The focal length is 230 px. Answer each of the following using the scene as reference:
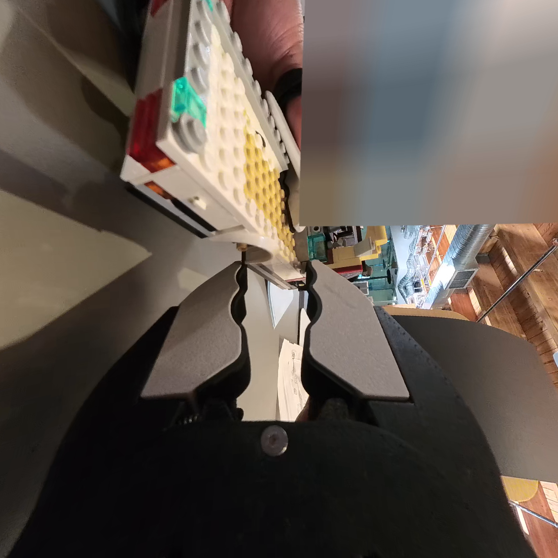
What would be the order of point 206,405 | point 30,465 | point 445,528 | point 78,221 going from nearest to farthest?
point 445,528, point 206,405, point 30,465, point 78,221

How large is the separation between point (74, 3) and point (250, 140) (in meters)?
0.112

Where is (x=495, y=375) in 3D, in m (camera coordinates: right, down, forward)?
(0.456, 0.202, 0.493)

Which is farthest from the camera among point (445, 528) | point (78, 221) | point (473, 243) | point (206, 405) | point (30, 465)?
point (473, 243)

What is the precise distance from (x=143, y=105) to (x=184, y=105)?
0.037 feet

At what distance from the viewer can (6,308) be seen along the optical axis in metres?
0.080

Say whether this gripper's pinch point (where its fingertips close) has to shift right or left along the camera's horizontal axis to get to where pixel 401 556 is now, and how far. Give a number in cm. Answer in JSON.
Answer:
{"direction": "right", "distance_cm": 2.0}

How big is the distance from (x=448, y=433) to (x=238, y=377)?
2.19 inches

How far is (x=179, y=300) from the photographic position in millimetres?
159

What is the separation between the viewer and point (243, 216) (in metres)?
0.081

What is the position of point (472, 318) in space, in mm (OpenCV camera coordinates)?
(3803, 786, 4603)

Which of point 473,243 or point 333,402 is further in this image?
point 473,243

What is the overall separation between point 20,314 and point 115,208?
2.46 inches

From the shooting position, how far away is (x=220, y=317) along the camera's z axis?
0.288ft

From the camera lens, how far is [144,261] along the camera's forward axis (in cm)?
13.5

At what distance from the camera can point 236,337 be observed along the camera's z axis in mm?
79

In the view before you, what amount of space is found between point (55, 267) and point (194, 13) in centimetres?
10.1

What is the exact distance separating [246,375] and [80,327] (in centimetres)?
7.9

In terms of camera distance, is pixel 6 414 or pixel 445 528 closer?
pixel 445 528

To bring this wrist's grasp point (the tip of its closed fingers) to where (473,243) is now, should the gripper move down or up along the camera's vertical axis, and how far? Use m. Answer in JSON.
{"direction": "up", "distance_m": 0.511}

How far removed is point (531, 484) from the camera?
15.04 inches

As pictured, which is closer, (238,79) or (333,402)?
(333,402)

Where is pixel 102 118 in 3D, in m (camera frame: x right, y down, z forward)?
(-0.090, -0.082, 0.120)

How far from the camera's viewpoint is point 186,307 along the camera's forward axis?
9.3 centimetres

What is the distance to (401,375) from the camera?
67 millimetres

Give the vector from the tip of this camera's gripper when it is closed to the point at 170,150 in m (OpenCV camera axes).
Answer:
(-0.025, -0.022, -0.089)

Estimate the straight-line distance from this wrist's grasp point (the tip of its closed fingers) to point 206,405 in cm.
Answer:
9.6
